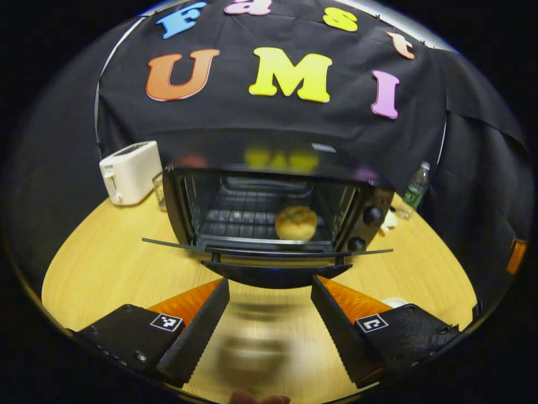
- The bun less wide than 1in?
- No
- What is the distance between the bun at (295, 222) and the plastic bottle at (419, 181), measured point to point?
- 16.4in
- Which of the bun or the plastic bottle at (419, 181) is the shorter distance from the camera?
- The bun
